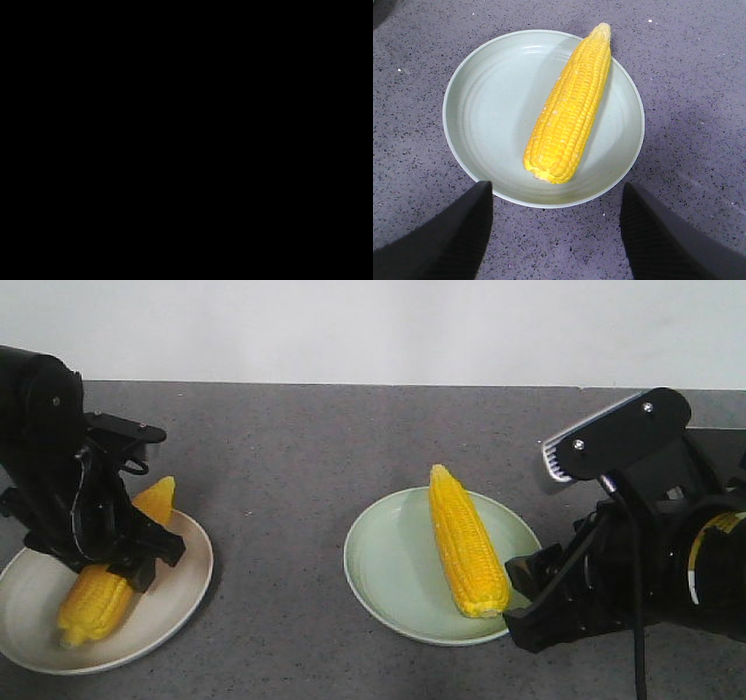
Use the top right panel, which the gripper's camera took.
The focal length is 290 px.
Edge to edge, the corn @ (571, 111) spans 4.7 centimetres.
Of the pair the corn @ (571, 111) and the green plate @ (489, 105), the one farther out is the green plate.
